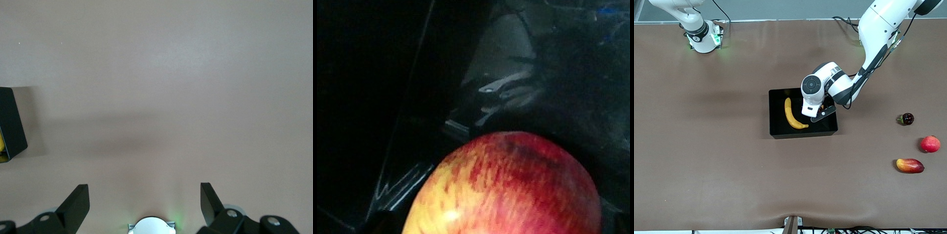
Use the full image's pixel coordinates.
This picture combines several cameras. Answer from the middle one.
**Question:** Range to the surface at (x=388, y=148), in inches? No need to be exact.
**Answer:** About 8in from the camera.

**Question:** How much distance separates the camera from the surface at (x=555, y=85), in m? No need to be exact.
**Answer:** Roughly 0.16m from the viewpoint.

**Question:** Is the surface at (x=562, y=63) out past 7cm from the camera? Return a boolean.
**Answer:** True

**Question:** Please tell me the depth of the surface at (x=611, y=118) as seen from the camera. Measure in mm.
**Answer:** Looks like 156mm.

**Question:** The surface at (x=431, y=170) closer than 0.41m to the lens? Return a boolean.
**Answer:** True

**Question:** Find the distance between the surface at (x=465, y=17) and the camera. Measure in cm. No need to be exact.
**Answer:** I'd say 17cm.

